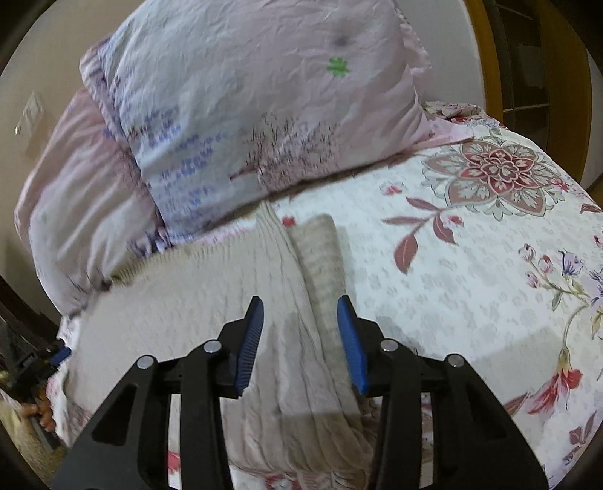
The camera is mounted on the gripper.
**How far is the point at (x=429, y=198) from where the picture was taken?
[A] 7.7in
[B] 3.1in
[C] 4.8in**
[A]

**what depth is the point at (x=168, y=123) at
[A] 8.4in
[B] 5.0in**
[A]

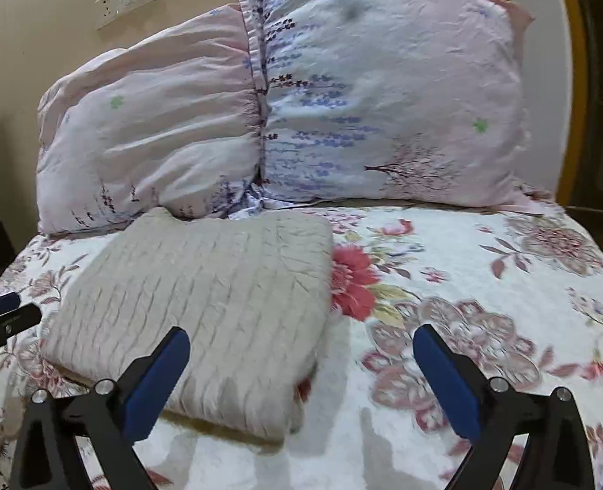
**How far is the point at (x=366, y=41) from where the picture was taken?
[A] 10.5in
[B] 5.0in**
[A]

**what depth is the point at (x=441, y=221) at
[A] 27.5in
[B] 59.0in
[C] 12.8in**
[C]

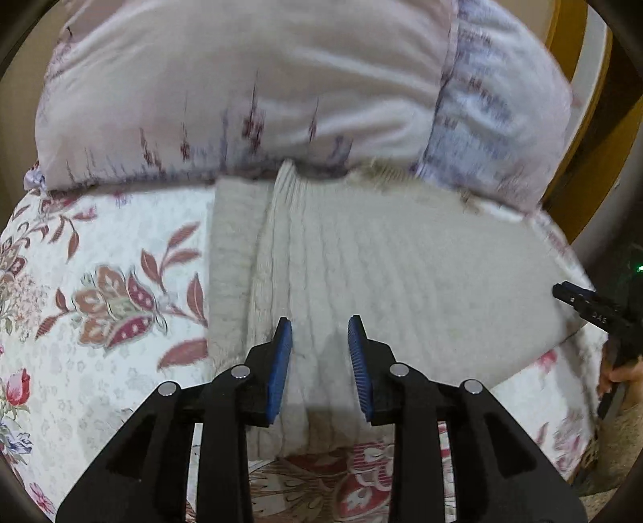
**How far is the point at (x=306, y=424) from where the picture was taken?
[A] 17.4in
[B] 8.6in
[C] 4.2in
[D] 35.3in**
[C]

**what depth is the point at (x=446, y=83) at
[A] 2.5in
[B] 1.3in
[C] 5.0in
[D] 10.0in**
[D]

